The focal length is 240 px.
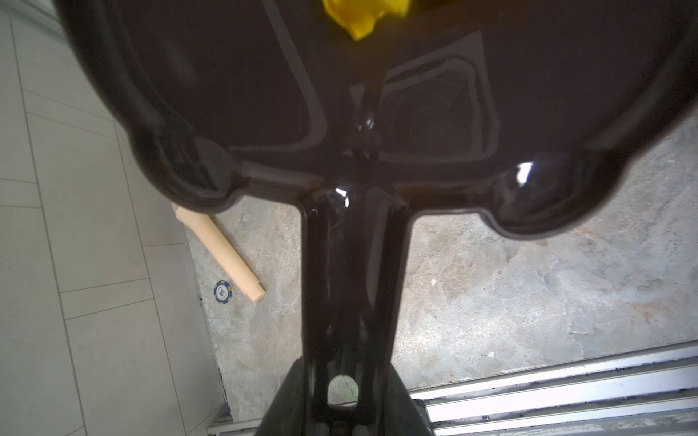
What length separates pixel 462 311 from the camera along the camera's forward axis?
33.2cm

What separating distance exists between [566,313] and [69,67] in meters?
0.88

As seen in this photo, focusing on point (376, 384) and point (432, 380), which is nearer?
point (376, 384)

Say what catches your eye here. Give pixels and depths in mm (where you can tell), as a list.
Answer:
- poker chip [222,293]: 455 mm
- wooden roller [223,253]: 423 mm
- yellow scrap [362,11]

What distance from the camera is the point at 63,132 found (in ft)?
1.36

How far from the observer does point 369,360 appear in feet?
0.22

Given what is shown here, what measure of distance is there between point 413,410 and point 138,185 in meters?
0.62

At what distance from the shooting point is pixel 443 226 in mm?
340

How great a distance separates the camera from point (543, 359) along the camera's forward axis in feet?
0.99

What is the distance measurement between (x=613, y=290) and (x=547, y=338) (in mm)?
87

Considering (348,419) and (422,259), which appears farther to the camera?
(422,259)

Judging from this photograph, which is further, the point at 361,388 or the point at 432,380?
the point at 432,380

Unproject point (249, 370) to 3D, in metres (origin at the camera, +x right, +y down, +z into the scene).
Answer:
(-0.158, 0.231, 0.438)

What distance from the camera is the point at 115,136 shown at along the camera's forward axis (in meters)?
0.49

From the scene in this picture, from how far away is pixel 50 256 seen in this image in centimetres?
35.2

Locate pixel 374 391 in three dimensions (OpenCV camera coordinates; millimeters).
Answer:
(10, 40, 66)

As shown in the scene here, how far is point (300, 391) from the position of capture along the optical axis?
64 millimetres

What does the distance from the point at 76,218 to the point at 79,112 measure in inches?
7.78
